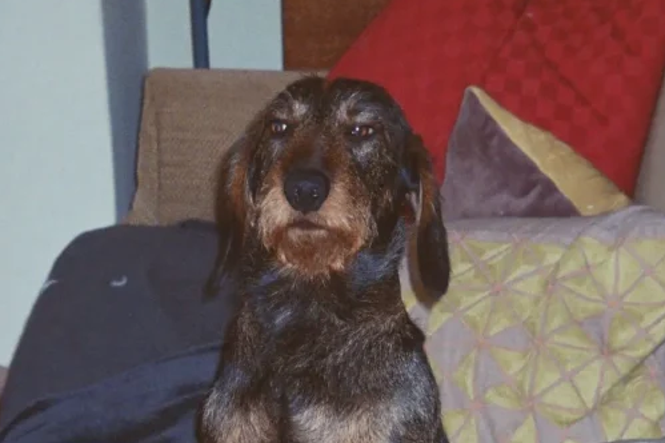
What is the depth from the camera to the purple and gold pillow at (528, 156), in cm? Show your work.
Edge pixels: (441, 197), (629, 198)
Physical span across the view ~ 33.0 cm
Span in pixels = sqrt((629 - 441)**2 + (198 - 197)**2) = 188 px
Focal length ~ 1360 px
Depth = focal length * physical span / span in pixels = 1360 * 33.0 / 188 = 238.7 cm
